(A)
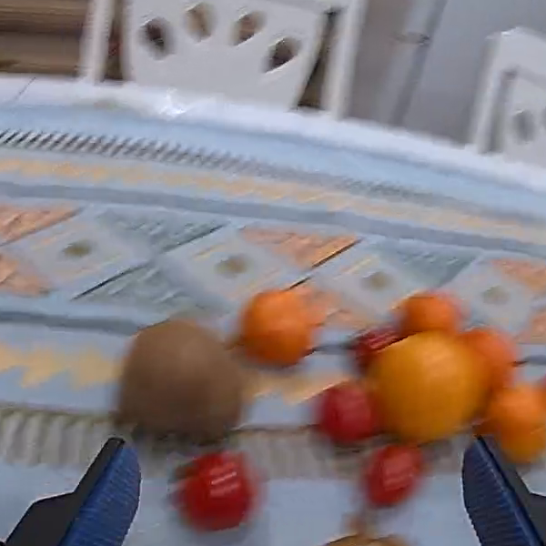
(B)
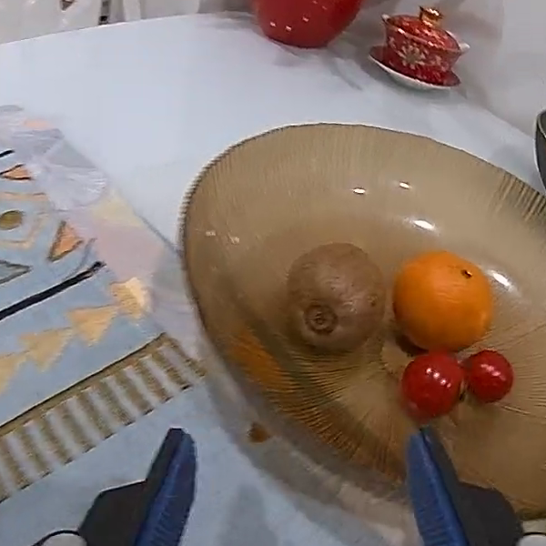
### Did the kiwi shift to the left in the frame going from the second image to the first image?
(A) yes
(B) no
(A)

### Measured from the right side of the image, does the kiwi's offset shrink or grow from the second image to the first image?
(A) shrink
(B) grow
(B)

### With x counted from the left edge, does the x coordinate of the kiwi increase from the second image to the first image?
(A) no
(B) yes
(A)

